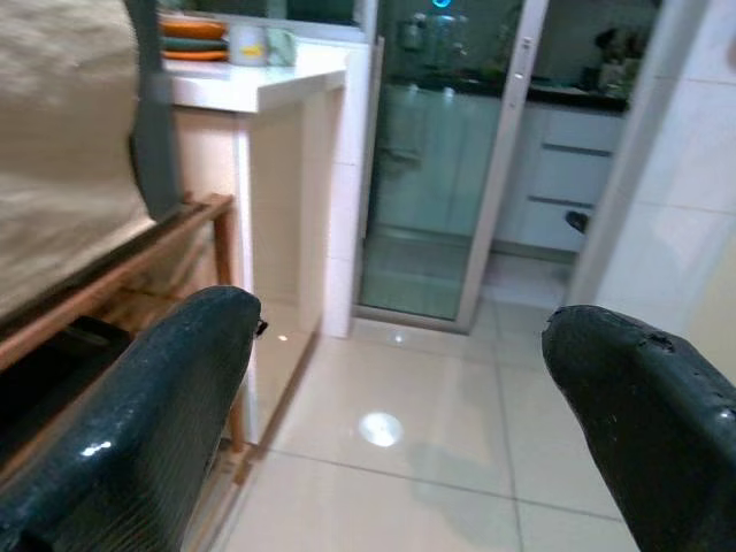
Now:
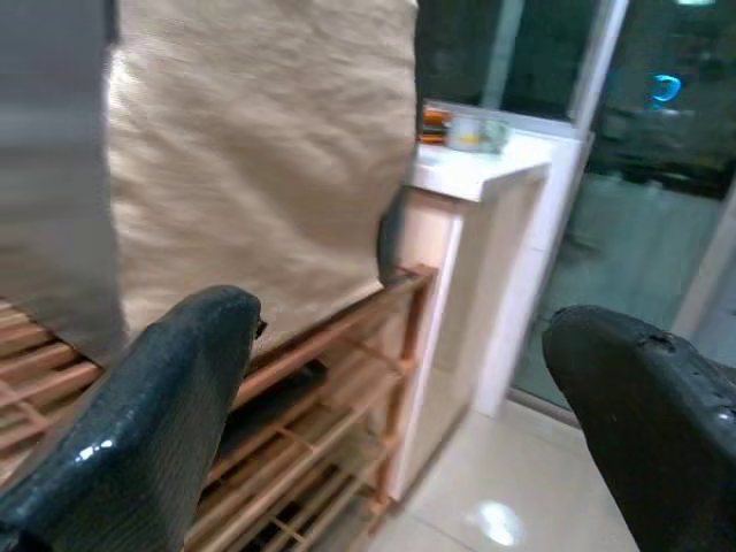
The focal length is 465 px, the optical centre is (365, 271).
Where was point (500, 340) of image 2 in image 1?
[336, 263]
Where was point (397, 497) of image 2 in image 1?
[256, 440]
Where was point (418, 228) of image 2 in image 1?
[205, 154]
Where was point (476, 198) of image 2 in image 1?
[253, 108]
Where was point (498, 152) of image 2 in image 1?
[289, 64]
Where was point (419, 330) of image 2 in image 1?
[233, 267]
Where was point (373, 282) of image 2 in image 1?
[141, 220]
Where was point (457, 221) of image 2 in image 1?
[241, 139]
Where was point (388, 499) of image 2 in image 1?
[246, 445]
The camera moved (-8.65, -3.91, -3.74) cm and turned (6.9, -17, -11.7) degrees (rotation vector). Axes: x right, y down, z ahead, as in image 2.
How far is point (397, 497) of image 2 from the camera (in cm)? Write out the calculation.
In image 1: (256, 440)
Lens distortion: small
With the camera's turn undone = (256, 440) rotated by (-6.9, 17, 11.7) degrees = (355, 487)
Parallax in x = 355 − 397 = -42 px
Pixels from centre = 355 − 365 = -10 px
Depth = (focal length × move right − pixels from centre × move ahead) ÷ parallax = (465 × (-8.65) − (-10) × (-3.74)) ÷ (-42) = (-4022.25 − 37.4) ÷ (-42) = -4059.65 ÷ (-42) = 96.7 cm
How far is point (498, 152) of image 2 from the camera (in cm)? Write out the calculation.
In image 1: (289, 64)
Lens distortion: small
With the camera's turn undone = (289, 64) rotated by (-6.9, 17, 11.7) degrees = (464, 130)
Parallax in x = 464 − 498 = -34 px
Pixels from centre = 464 − 365 = 99 px
Depth = (focal length × move right − pixels from centre × move ahead) ÷ parallax = (465 × (-8.65) − 99 × (-3.74)) ÷ (-34) = (-4022.25 − (-370.26)) ÷ (-34) = -3651.99 ÷ (-34) = 107.4 cm
